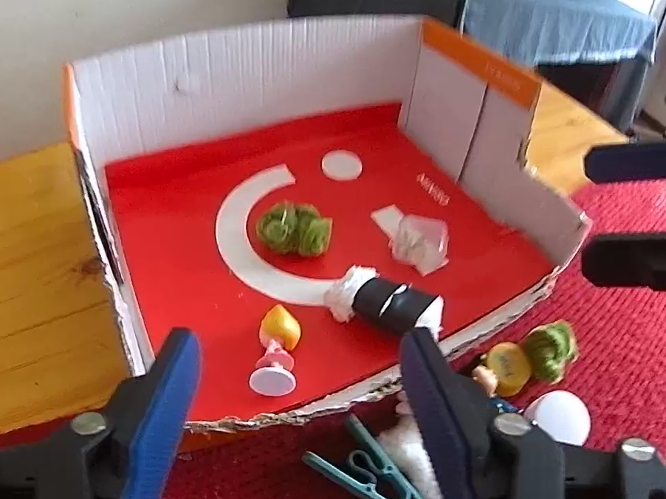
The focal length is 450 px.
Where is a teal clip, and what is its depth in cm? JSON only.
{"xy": [364, 466], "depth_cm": 19.3}
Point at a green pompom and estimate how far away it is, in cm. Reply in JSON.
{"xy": [288, 229], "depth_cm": 28.4}
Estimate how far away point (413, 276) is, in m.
0.285
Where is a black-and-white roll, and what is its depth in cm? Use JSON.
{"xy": [390, 298], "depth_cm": 24.3}
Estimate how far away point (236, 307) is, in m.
0.263
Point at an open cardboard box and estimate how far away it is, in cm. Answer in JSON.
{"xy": [238, 63], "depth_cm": 31.2}
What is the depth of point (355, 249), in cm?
30.0
